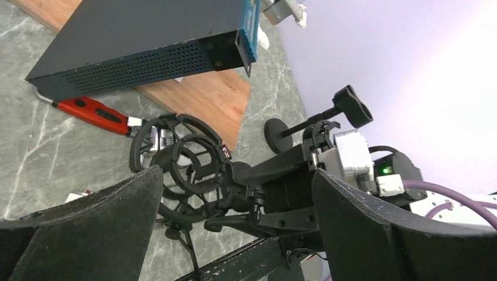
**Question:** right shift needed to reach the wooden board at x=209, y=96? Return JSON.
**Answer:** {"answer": false}

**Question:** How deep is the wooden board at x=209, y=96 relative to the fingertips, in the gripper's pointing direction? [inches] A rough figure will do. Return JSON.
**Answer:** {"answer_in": 14}

